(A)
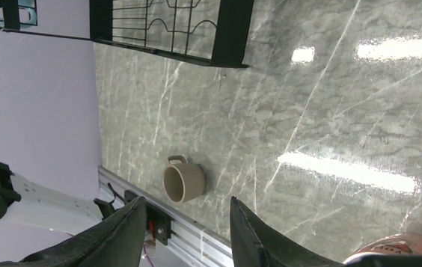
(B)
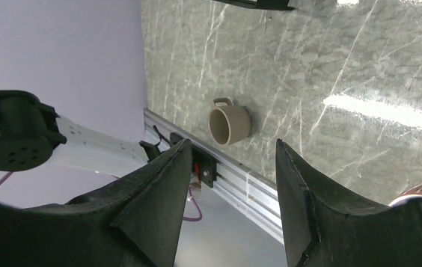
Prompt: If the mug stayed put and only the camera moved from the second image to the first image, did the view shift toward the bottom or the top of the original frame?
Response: the top

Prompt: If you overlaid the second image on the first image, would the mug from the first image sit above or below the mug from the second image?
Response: below

